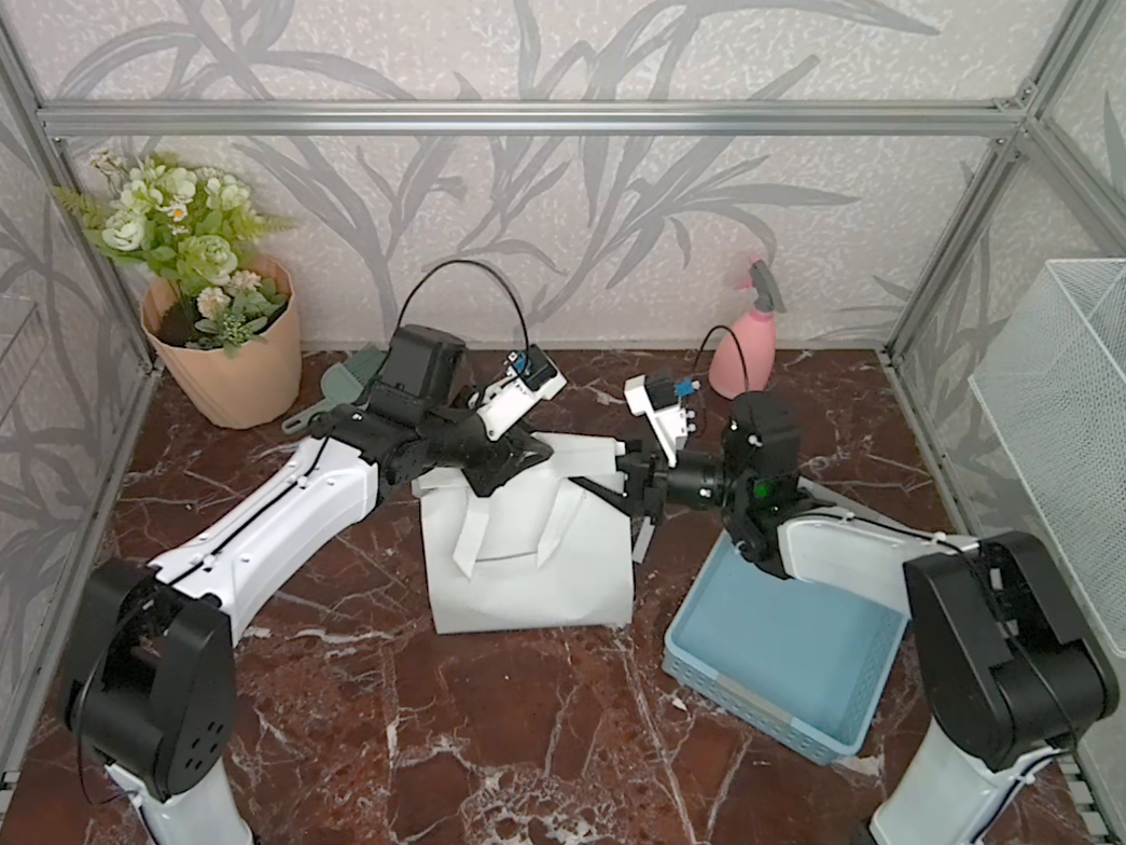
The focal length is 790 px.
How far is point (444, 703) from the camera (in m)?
0.886
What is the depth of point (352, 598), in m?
0.969
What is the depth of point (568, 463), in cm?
83.0
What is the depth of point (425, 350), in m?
0.670
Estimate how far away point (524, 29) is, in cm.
90.9
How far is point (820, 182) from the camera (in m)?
1.068
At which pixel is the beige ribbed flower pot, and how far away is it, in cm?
(245, 385), 104.9 cm
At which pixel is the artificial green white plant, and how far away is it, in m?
(197, 223), 0.960 m
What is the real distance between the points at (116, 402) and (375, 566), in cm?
51.9
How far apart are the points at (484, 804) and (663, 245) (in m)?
0.766
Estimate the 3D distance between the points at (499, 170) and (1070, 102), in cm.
67.5
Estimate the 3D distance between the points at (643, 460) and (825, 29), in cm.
55.3
